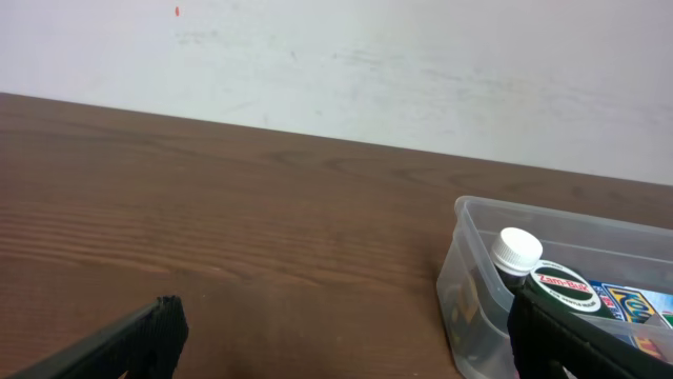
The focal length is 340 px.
<question>Could you work out how far sideways the hand has to go to line up with the bottle cap near x=517, y=246?
A) right by 122 mm
B) left by 122 mm</question>
<answer>A)</answer>
<question>how far in front of the tool tip is the bottle cap near x=517, y=246, along the approach
A) 203 mm
B) 120 mm</question>
<answer>B)</answer>
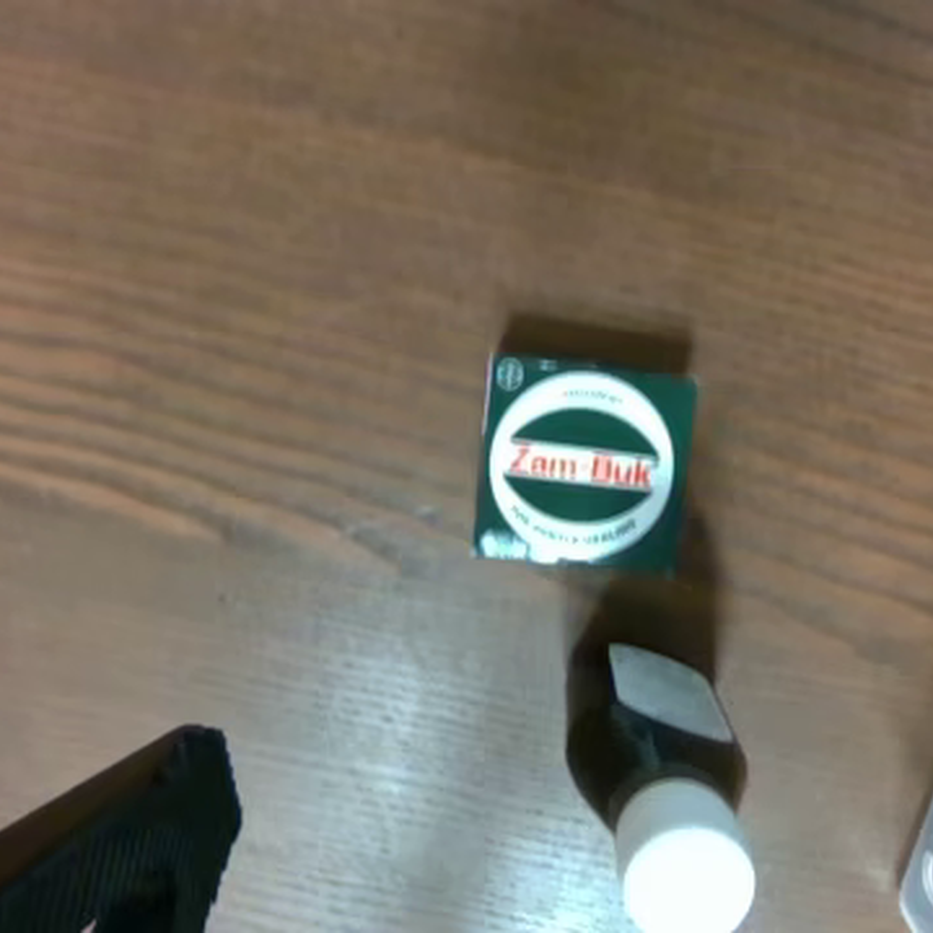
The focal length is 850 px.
<question>Could you work out how far sideways the hand has to go to line up with the white cap near x=680, y=843?
A) left by 24 mm
B) right by 24 mm</question>
<answer>B)</answer>
<question>how far in front of the tool tip is the white cap near x=680, y=843, along the approach
A) 36 mm
B) 15 mm
C) 23 mm
D) 56 mm</question>
<answer>D)</answer>
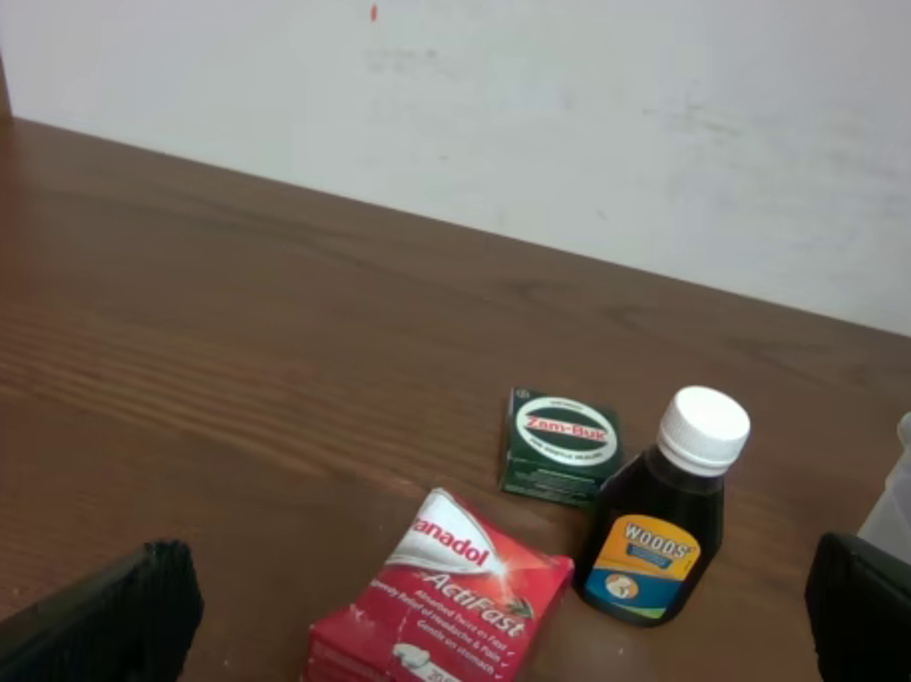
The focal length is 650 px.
<question>Could you work out how far sideways the hand has to go to line up with the white cap near x=703, y=438?
A) left by 77 mm
B) right by 77 mm</question>
<answer>B)</answer>
<question>how far in front of the tool tip is the white cap near x=703, y=438, along the approach
A) 60 mm
B) 30 mm
C) 15 mm
D) 121 mm</question>
<answer>D)</answer>
